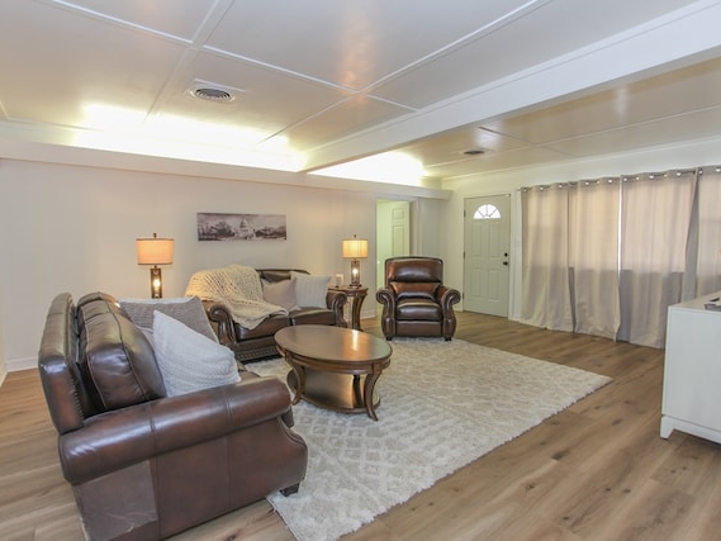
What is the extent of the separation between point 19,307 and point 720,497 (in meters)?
5.52

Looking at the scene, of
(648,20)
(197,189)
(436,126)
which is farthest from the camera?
(197,189)

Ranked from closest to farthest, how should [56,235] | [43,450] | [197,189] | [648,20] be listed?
1. [648,20]
2. [43,450]
3. [56,235]
4. [197,189]

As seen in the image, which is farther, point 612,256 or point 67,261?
point 612,256

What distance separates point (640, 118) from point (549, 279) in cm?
261

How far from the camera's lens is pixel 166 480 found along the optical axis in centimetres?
162

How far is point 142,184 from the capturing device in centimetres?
441

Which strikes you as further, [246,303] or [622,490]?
[246,303]

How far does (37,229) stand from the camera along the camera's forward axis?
12.9ft

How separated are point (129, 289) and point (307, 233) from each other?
229 cm

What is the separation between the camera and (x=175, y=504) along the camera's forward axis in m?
1.64

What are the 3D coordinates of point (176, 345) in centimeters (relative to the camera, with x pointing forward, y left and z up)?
(178, 82, -33)

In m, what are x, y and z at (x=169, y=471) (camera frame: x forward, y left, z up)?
(1.62, 0.77, -0.82)

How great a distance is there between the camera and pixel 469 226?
22.9ft

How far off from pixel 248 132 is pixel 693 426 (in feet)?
14.5

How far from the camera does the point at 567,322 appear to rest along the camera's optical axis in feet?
18.1

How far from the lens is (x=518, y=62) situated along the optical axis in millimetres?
2475

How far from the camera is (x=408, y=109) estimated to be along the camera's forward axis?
3.35m

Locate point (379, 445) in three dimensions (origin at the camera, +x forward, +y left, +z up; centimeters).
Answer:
(243, -12, -107)

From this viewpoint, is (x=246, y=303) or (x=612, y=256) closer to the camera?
(x=246, y=303)

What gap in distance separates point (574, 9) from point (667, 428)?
8.48 feet

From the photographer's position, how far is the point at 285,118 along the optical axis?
12.0 feet

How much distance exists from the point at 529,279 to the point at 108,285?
18.2 ft
